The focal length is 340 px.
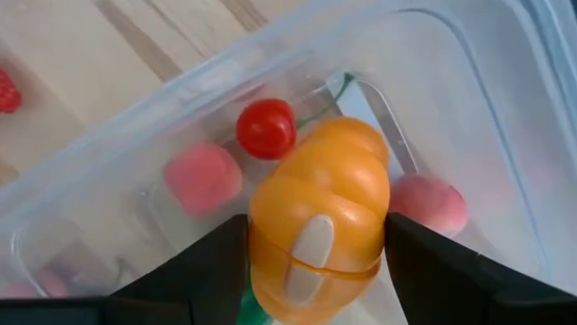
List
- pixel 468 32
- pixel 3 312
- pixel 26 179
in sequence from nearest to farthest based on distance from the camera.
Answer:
pixel 3 312
pixel 468 32
pixel 26 179

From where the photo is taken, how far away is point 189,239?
0.177m

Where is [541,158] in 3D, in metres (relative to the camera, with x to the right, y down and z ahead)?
(0.118, -0.002, 0.156)

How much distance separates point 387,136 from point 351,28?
5.1 cm

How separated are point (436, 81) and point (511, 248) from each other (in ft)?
0.315

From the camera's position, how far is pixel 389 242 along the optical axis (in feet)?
0.322

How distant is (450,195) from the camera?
0.135 metres

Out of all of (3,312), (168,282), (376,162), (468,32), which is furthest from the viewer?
(468,32)

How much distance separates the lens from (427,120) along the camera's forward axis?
154 mm

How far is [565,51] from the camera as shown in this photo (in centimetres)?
13.8

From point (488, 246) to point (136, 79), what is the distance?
0.626 feet

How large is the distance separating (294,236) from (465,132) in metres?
0.109

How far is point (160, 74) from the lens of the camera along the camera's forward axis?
6.05 inches

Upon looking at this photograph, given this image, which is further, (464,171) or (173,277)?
(464,171)

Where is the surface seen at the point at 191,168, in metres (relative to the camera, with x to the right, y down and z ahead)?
(-0.040, 0.003, 0.139)

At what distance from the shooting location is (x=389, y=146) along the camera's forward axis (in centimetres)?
15.8

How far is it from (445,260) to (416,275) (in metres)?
0.013

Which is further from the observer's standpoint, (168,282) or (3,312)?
(168,282)

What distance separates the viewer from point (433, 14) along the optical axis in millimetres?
142

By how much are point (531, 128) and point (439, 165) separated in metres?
0.044

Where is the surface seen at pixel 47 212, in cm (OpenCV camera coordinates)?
(-12.8, 2.6, 17.6)

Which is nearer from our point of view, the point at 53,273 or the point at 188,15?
the point at 188,15

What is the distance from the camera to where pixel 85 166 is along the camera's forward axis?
0.168m
